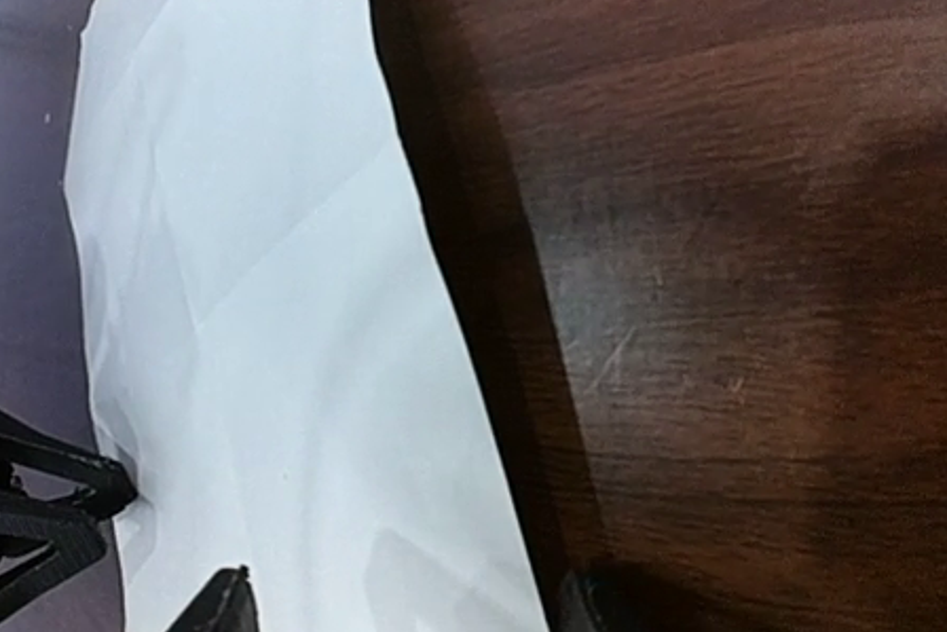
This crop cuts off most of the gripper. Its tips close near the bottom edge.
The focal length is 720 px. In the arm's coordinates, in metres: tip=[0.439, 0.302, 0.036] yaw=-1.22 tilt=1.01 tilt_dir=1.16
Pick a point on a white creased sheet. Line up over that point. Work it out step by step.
White creased sheet: at (288, 400)
Spot straight below the gripper: (496, 582)
Gap right in the image: about -0.053 m
Gap up in the image: about 0.029 m
Image right, in the arm's axes = (cos(yaw), sin(yaw)) = (cos(-1.22), sin(-1.22)) = (0.344, -0.939)
Image up, in the arm's axes = (-sin(yaw), cos(yaw)) = (0.939, 0.344)
Move = gap right * image right + gap up * image up = -0.053 * (0.344, -0.939) + 0.029 * (0.939, 0.344) = (0.009, 0.060) m
Goal = tip + move = (0.439, 0.302) + (0.009, 0.060) = (0.448, 0.362) m
Distance to move = sqrt(0.009^2 + 0.060^2) = 0.061 m
Lined up before moving (within 0.02 m)? 0.061 >= 0.02, so no
